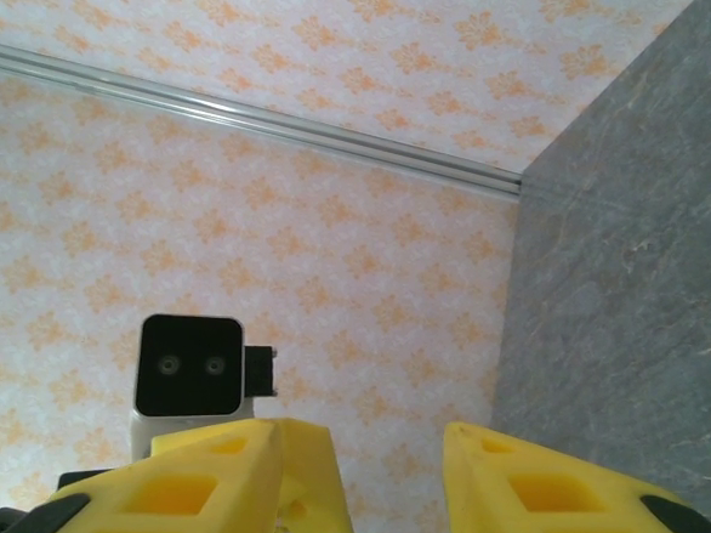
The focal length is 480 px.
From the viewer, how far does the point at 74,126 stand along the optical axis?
0.77 meters

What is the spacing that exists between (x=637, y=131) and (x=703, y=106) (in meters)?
0.08

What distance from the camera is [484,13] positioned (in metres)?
0.50

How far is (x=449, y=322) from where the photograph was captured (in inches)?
29.64

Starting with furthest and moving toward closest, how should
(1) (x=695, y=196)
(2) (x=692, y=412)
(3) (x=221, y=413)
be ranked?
(1) (x=695, y=196), (2) (x=692, y=412), (3) (x=221, y=413)

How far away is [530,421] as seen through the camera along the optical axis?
528 millimetres

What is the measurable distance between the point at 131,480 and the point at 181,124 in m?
0.81

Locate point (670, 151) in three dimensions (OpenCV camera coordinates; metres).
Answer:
(0.266, -0.097, 0.394)

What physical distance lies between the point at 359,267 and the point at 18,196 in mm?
545

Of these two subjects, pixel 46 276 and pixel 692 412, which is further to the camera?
pixel 46 276

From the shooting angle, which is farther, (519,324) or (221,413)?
(519,324)

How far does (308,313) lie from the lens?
738 mm

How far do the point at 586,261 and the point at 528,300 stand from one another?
13.5 centimetres

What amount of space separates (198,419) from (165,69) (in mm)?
696

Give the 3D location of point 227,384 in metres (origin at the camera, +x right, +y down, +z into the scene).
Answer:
(-0.052, 0.048, 0.193)

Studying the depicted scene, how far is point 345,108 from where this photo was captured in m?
0.73

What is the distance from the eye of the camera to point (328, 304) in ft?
2.44

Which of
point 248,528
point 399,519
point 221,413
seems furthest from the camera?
point 399,519

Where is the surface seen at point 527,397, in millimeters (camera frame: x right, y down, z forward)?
(201, 153, 551)

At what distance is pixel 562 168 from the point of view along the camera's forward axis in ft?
1.97

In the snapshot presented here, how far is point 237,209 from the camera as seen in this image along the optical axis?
76.7 centimetres

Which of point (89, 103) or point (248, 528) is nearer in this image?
point (248, 528)

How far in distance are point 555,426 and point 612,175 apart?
0.860ft
